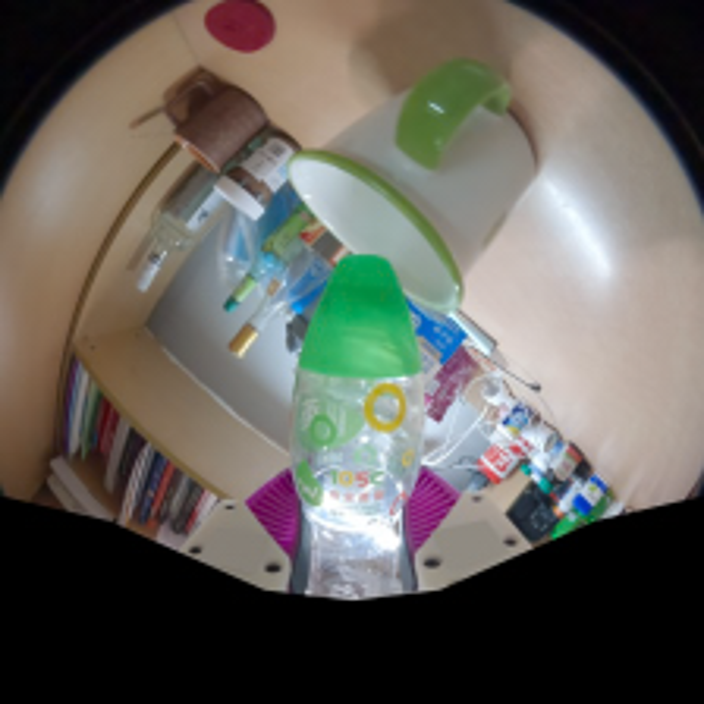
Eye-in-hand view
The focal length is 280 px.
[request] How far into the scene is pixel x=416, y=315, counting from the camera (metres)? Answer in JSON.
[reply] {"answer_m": 0.462}
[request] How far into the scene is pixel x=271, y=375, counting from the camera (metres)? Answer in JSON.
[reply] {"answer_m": 0.696}
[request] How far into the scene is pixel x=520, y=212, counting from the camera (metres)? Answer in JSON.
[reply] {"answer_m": 0.138}
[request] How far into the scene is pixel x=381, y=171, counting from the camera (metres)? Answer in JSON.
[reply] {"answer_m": 0.067}
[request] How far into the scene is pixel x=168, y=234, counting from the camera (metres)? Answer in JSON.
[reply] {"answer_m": 0.325}
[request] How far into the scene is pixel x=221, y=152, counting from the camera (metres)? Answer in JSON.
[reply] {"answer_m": 0.219}
